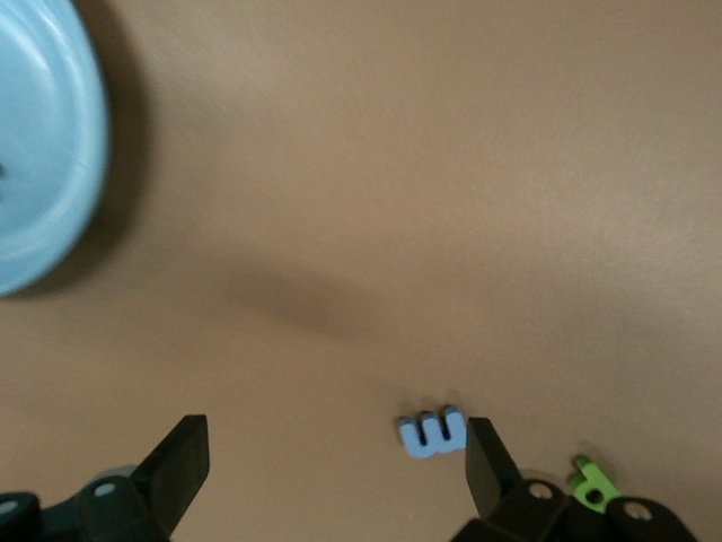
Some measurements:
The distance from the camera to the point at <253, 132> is 22.2 cm.
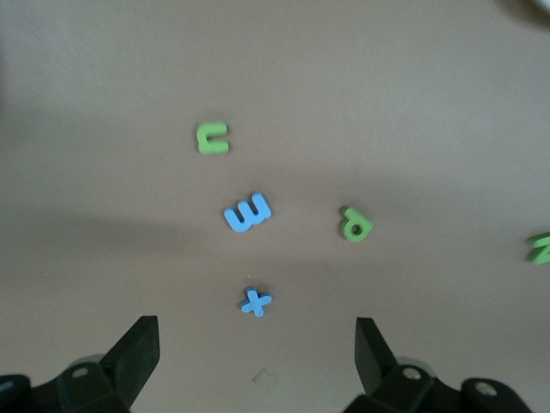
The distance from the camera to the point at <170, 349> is 31.9 cm.
